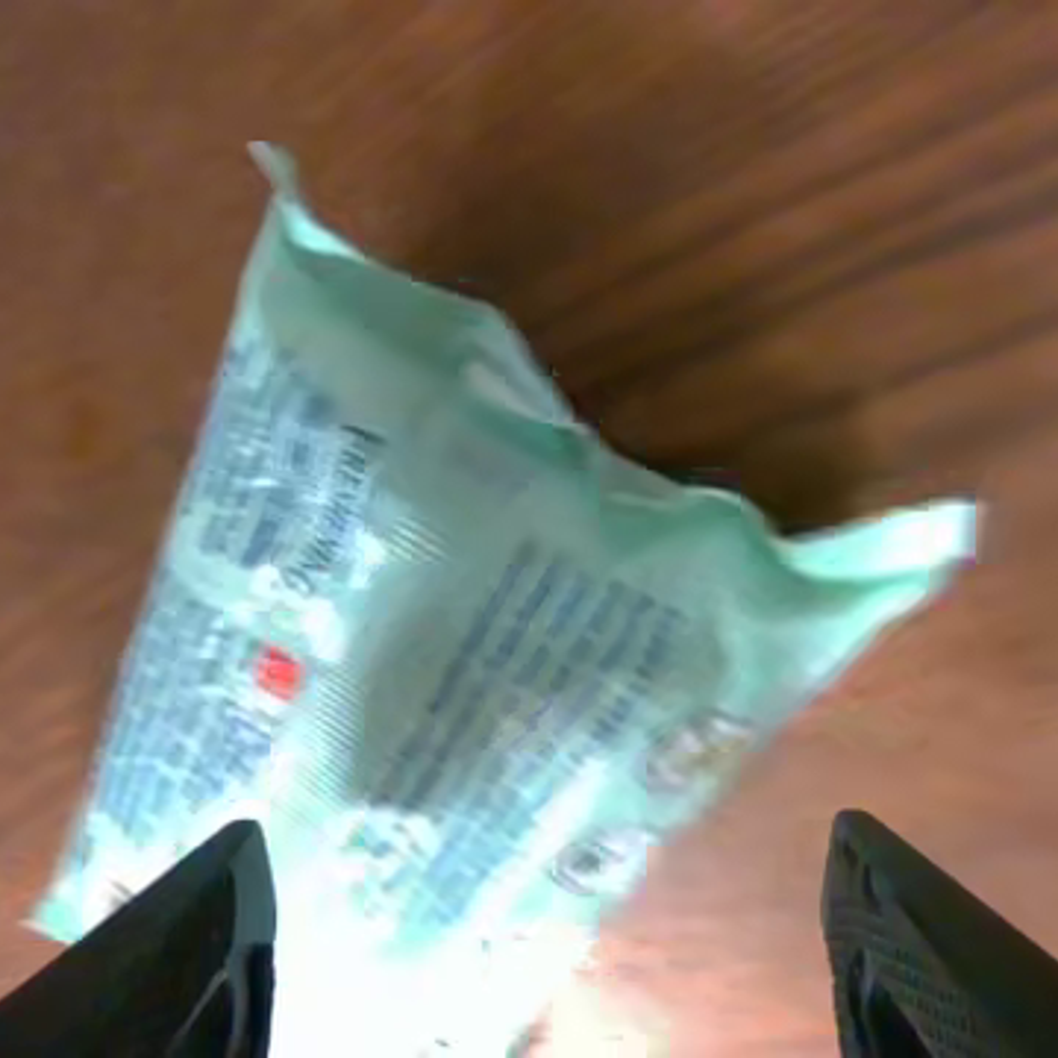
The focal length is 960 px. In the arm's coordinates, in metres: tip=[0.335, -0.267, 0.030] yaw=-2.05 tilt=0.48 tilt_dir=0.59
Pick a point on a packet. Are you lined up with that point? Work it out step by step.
Packet: at (483, 636)
Where the gripper would land: (572, 837)
Gap right in the image ≈ -0.008 m
Gap up in the image ≈ 0.023 m
Image right, in the arm's axes = (cos(yaw), sin(yaw)) = (cos(-2.05), sin(-2.05)) = (-0.461, -0.887)
Image up, in the arm's axes = (-sin(yaw), cos(yaw)) = (0.887, -0.461)
Move = gap right × image right + gap up × image up = -0.008 × (-0.461, -0.887) + 0.023 × (0.887, -0.461) = (0.024, -0.004) m
Goal = tip + move = (0.335, -0.267) + (0.024, -0.004) = (0.359, -0.271) m
Distance to move = √(0.024² + (-0.004)²) = 0.024 m
Lined up (within 0.02 m)? 0.024 ≥ 0.02, so no
